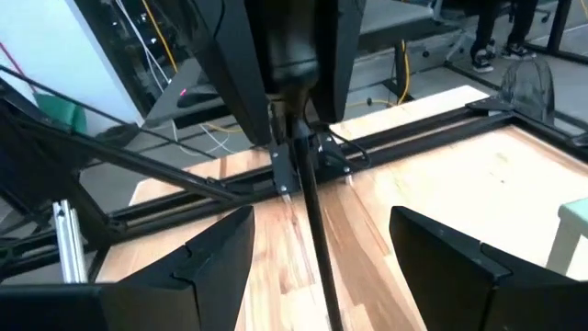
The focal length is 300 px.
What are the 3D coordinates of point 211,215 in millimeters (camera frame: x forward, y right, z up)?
(502, -149, -85)

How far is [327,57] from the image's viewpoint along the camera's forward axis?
10.3 centimetres

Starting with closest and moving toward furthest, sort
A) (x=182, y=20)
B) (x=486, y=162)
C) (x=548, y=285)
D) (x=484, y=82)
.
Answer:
(x=548, y=285) → (x=182, y=20) → (x=486, y=162) → (x=484, y=82)

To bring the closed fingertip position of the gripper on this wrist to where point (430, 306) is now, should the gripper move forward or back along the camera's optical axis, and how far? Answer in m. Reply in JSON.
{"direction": "back", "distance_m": 0.028}

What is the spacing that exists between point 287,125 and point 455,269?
0.07m

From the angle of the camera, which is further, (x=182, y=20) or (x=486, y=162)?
(x=486, y=162)

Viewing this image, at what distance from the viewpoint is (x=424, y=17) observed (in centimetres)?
74.1

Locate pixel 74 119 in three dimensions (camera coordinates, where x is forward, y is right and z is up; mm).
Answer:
(3001, -2292, 460)

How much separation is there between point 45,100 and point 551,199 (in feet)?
12.51

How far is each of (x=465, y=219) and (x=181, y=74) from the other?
1018mm

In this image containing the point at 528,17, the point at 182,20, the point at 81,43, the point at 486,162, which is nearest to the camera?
the point at 182,20

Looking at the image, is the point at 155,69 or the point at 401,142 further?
the point at 155,69

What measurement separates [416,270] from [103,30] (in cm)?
378.1

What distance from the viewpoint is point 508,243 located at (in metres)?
0.34

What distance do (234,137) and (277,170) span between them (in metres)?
2.09

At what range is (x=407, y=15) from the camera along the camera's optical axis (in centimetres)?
76.6

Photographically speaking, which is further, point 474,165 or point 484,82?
point 484,82

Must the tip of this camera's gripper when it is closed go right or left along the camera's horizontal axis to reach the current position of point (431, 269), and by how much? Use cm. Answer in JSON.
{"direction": "right", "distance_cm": 2.5}

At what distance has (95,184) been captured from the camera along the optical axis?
2506mm

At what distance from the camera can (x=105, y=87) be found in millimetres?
3112

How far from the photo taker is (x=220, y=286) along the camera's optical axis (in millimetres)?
71

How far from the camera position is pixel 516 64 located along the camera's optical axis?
1370 millimetres

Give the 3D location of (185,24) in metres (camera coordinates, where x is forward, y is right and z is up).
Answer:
(0.082, -0.032, 0.039)

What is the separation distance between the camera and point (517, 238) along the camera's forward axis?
346mm

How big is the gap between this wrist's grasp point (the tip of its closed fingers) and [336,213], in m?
0.34

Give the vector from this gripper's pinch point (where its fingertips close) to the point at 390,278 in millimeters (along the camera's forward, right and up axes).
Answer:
(233, 93, -112)

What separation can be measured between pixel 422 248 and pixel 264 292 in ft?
1.04
